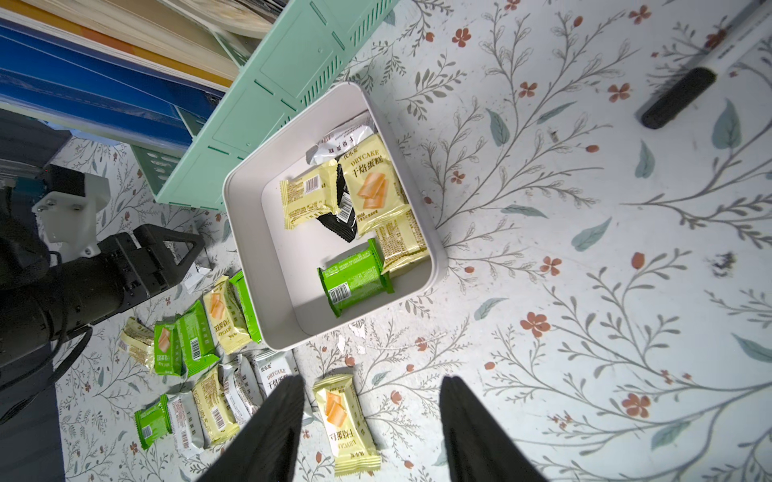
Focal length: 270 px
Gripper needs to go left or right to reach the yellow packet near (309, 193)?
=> Left.
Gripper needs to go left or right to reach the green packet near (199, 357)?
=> Left.
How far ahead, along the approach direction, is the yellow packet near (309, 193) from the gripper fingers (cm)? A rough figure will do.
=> 21 cm.
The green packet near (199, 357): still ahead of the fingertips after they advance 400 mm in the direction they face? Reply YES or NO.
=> NO.
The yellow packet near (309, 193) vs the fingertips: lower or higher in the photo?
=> Higher.
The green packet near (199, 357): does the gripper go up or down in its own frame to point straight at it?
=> Down.
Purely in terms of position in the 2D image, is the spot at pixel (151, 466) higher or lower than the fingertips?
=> Lower.
